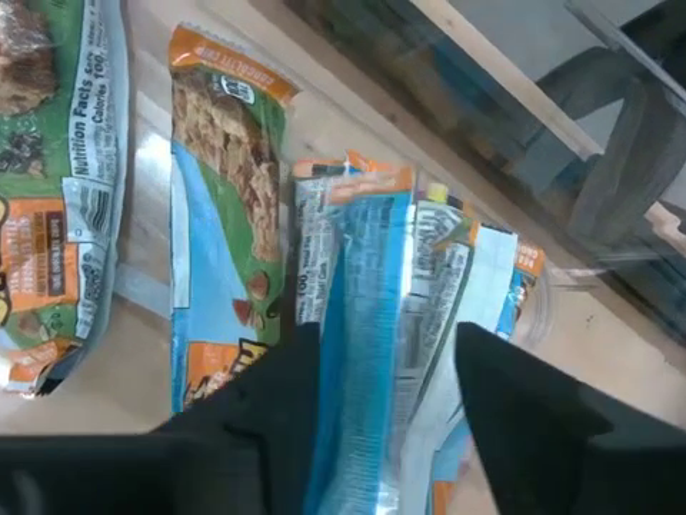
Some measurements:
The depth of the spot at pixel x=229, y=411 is 2.6 in.
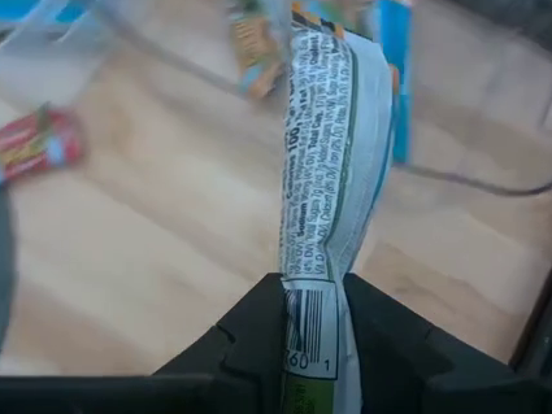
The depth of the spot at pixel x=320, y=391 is 3.4 in.
